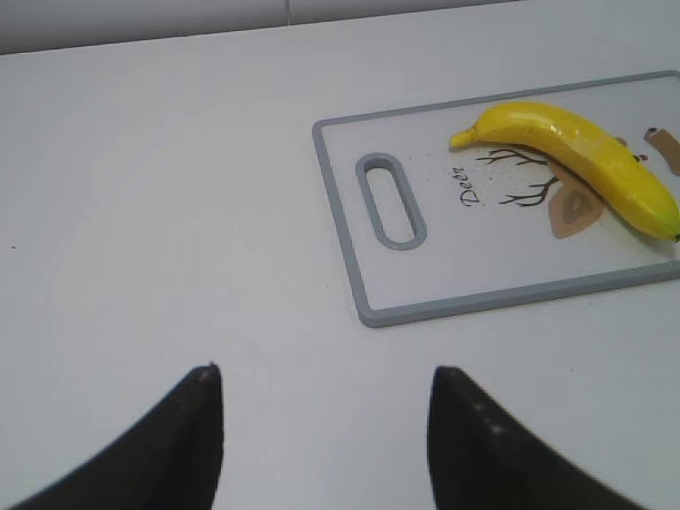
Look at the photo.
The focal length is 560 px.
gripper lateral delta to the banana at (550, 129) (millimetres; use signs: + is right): 186
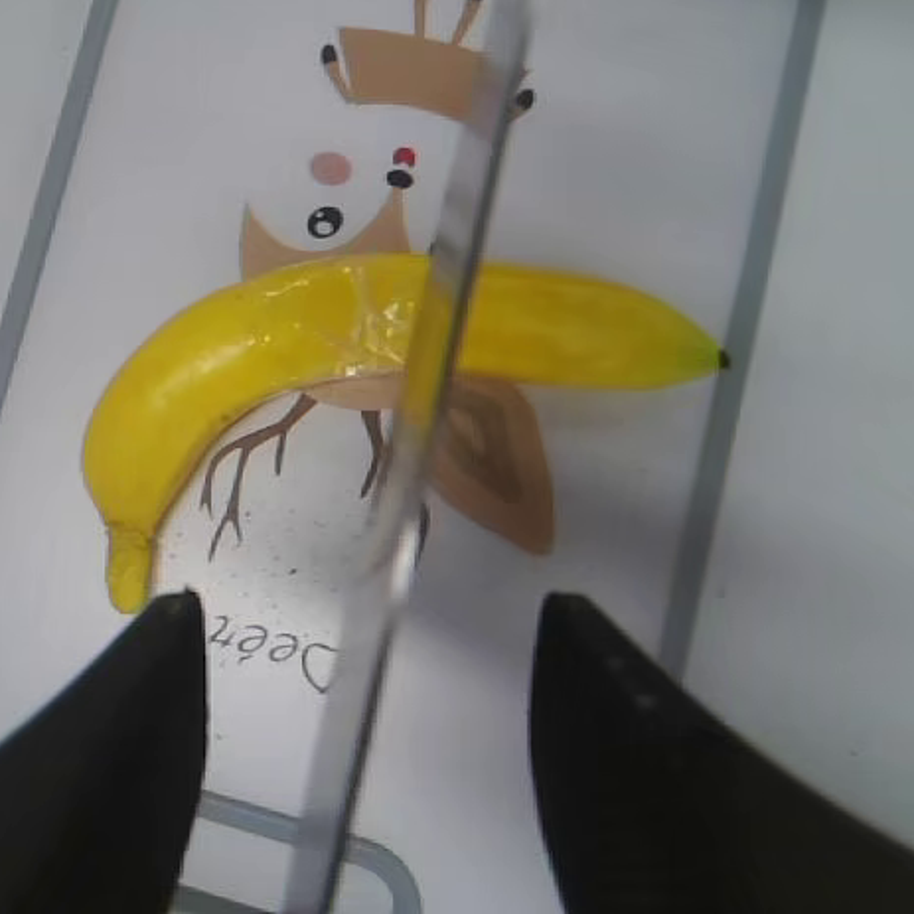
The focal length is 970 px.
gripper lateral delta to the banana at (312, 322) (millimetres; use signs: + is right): -13
